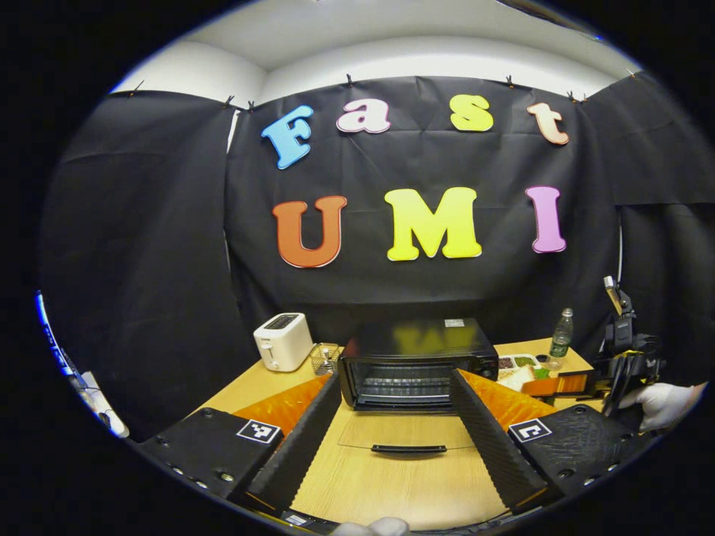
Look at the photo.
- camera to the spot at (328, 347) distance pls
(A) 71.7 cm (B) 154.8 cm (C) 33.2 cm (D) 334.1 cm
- (A)
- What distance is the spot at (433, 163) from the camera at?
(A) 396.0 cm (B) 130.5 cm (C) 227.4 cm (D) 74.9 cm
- (D)
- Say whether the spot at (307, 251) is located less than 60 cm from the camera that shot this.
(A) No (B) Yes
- (A)
